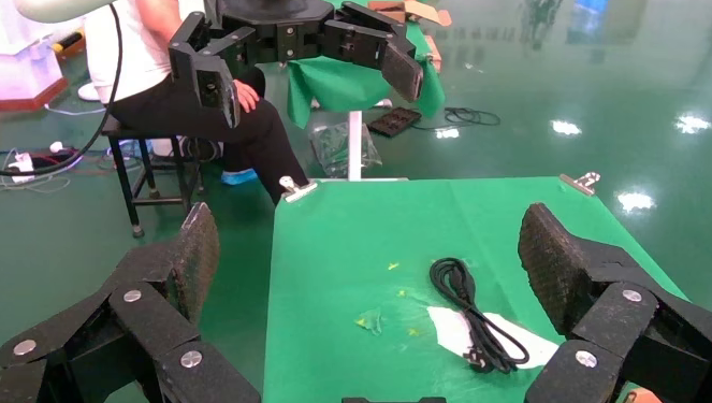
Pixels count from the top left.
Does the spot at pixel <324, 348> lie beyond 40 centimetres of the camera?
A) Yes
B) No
A
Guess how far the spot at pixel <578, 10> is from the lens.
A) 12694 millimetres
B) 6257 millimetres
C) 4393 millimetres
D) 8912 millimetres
C
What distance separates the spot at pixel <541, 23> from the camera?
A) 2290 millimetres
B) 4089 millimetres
B
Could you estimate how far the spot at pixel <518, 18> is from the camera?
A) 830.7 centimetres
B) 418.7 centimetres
B
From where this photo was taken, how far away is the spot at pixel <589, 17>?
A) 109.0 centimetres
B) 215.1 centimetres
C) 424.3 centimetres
C
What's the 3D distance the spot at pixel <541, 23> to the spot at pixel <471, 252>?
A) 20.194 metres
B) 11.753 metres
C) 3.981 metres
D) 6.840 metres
C
